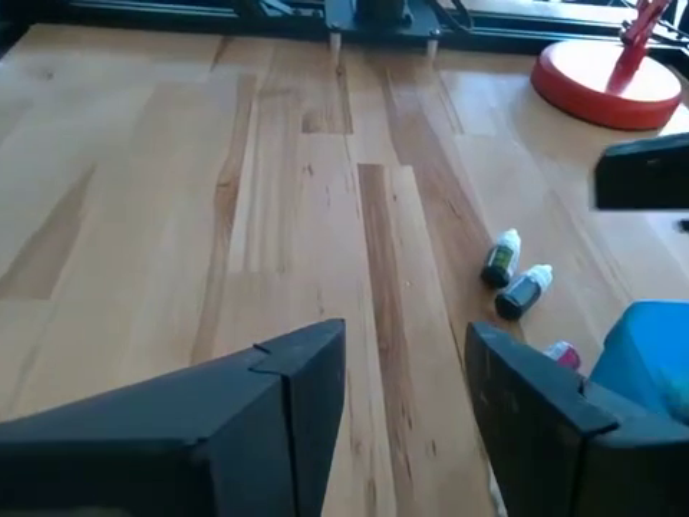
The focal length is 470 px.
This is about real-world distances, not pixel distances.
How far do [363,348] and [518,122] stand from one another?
293 millimetres

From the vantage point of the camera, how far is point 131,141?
366 mm

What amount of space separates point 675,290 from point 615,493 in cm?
31.3

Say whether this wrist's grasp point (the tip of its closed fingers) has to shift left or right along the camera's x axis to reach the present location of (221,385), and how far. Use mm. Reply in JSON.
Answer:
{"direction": "left", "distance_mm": 33}

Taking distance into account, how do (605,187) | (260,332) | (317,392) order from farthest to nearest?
(260,332) > (605,187) > (317,392)

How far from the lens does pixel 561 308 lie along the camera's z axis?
0.926ft

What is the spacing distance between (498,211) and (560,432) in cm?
29.7

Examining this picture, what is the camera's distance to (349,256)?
0.30 meters

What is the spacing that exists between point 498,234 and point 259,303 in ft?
0.56

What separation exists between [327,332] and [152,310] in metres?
0.20

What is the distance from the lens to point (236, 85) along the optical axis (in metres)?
0.43

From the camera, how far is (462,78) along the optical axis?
482mm

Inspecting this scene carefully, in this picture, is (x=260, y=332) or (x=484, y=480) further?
(x=260, y=332)

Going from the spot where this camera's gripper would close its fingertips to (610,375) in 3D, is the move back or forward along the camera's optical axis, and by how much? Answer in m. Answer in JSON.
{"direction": "forward", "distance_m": 0.097}

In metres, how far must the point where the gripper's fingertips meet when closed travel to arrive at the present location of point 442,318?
0.17

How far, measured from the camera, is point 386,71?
1.568 feet

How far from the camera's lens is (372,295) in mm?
280

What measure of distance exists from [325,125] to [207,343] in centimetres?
22.6

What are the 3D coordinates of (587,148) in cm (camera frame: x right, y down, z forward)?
(22.0, -9.9, 40.8)

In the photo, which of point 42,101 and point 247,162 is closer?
point 247,162

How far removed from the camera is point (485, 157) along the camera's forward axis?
0.39 meters

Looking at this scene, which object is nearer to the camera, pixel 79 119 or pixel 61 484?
pixel 61 484

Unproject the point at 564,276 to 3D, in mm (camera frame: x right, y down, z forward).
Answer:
(147, 12, 301)

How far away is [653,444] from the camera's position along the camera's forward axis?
0.04 m

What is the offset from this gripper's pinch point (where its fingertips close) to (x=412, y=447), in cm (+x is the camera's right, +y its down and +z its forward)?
(1.7, 7.2, 11.2)

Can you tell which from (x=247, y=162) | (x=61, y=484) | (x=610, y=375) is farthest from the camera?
(x=247, y=162)

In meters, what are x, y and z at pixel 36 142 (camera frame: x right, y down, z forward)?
(-0.230, -0.086, 0.356)
